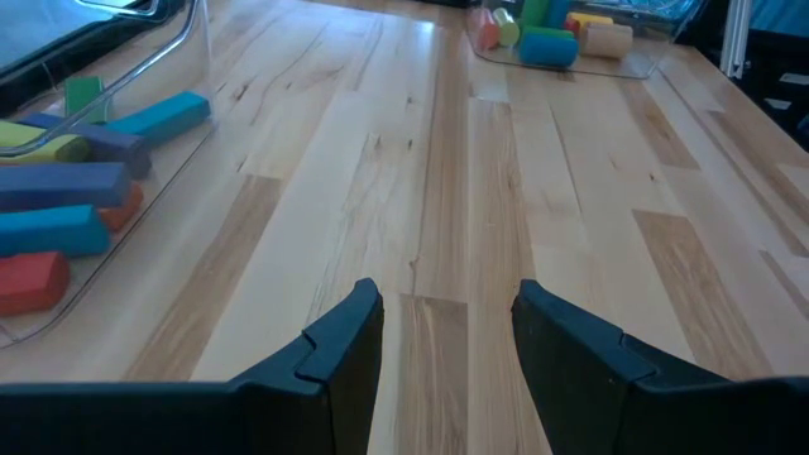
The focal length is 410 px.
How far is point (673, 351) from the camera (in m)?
0.228
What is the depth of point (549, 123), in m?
0.384
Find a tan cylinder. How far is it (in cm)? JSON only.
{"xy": [604, 38], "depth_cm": 50.8}
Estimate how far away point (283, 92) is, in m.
0.363
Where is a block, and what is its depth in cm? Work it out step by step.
Pixel: (34, 273)
Edges: (31, 254), (36, 310)
Size in the image = √((36 − 31)² + (310 − 254)²) = 56 px
True size ≈ 2.7 cm
Distance from the camera = focal length × true size / size in the image = 410 × 2.7 / 56 = 19.8 cm
